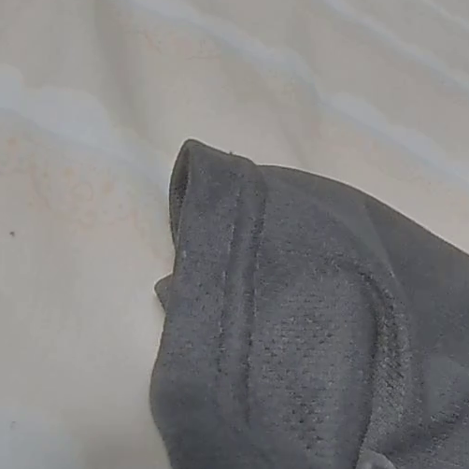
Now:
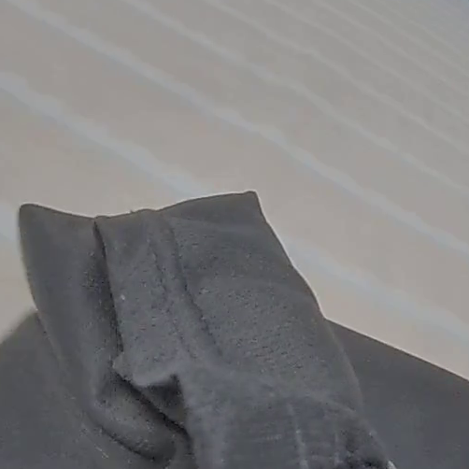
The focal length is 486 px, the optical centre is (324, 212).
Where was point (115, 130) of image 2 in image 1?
out of view
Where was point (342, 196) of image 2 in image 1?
out of view
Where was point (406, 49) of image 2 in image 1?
out of view
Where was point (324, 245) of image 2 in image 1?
out of view
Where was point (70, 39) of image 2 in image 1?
out of view
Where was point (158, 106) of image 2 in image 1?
out of view
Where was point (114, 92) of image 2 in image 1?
out of view
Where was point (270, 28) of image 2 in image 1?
out of view
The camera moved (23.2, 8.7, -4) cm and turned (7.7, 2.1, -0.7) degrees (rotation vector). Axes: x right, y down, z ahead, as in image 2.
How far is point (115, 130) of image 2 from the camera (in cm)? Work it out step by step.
Match in image 1: out of view, so can't triangulate
Depth by eye ≈ 25.2 cm
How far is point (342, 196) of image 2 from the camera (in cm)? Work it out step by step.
Match in image 1: out of view, so can't triangulate
Depth by eye ≈ 30.9 cm
